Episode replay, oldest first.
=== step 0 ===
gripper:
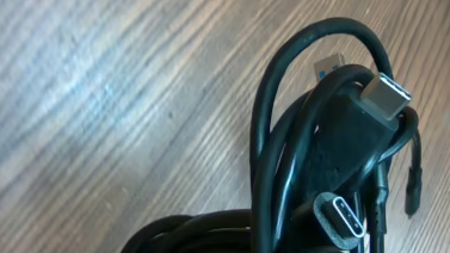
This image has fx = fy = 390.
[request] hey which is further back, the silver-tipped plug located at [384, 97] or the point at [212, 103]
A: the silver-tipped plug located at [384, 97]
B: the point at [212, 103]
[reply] B
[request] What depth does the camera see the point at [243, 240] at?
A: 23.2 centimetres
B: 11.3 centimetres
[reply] B
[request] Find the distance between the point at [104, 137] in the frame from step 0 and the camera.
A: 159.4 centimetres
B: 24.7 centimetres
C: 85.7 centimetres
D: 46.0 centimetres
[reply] B
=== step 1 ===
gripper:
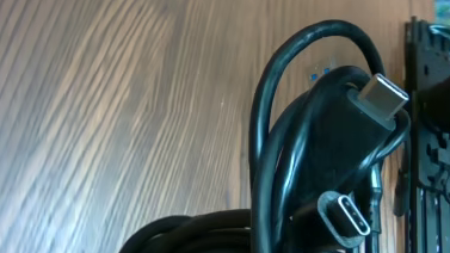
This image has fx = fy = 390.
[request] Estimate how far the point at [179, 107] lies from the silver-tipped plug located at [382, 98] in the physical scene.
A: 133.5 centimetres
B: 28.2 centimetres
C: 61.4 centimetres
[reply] B
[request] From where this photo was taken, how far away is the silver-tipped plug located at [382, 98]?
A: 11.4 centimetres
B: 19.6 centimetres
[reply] A
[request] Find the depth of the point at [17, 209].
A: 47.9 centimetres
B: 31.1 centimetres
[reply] B
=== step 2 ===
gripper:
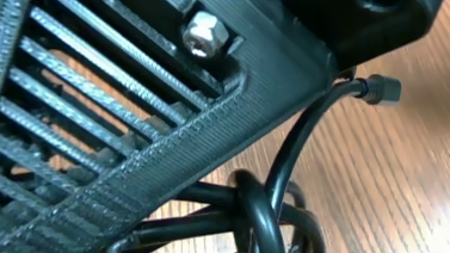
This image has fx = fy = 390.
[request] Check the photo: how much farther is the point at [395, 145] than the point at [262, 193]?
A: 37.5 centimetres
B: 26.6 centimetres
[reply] B
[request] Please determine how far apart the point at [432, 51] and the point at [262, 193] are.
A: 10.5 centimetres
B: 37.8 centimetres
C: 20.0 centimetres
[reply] B
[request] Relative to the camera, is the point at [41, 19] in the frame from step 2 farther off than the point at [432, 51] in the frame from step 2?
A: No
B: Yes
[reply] A
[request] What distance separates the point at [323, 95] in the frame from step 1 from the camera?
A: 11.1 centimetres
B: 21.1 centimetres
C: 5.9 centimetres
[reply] A
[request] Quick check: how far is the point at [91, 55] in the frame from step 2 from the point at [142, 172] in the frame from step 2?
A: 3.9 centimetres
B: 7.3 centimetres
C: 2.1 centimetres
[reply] C
